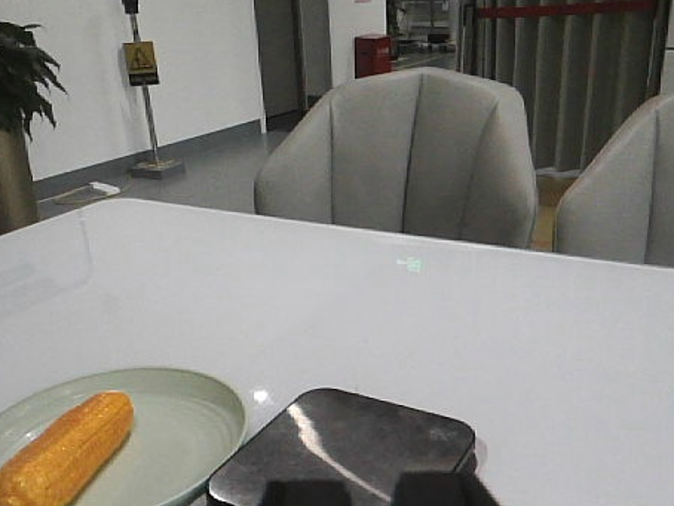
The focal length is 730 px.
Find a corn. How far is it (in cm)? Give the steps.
Pixel: (61, 454)
Edges: (43, 432), (89, 485)
Span in the image = √((89 − 43)² + (485 − 432)²) = 70 px
Real span ≈ 4.6 cm
Distance from the camera = focal length × real span / span in the image = 730 × 4.6 / 70 = 48.0 cm
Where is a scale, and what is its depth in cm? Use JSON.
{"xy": [345, 444], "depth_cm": 47.8}
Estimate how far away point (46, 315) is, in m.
0.79
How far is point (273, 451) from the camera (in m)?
0.47
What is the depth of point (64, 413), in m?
0.58
